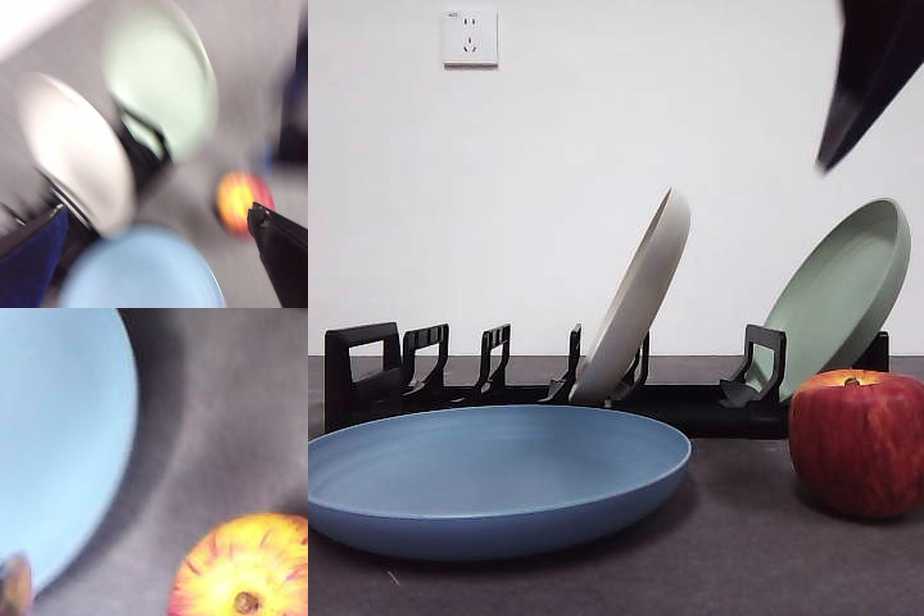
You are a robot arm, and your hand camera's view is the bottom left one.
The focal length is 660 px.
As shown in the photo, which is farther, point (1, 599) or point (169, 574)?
point (169, 574)

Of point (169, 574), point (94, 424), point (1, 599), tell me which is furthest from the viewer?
point (94, 424)

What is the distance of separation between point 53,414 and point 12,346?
0.046 m

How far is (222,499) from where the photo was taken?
297 mm

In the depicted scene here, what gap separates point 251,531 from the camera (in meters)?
0.227

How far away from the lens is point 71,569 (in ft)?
1.031

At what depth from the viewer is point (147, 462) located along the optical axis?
1.030 feet

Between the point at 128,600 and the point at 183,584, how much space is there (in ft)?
0.244

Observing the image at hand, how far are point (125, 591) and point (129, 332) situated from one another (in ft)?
0.415

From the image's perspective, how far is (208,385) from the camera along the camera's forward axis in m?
0.312

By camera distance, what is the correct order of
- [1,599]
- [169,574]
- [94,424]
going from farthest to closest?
[94,424] → [169,574] → [1,599]

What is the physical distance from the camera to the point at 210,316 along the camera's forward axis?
0.320 meters

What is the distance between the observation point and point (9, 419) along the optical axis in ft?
1.115

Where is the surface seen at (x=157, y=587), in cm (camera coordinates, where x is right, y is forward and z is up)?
(0.2, 29.8, -5.6)

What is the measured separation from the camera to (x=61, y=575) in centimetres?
31.7

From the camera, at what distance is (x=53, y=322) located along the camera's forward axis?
0.341m

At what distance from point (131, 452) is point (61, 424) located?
3.7 centimetres

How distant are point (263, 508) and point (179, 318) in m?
0.104

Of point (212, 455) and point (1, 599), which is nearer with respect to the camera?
point (1, 599)

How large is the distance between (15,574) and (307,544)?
5.23 inches

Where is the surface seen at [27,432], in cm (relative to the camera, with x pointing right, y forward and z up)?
(-6.0, 33.4, 1.5)

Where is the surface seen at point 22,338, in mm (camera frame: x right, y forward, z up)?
(-65, 348, 63)
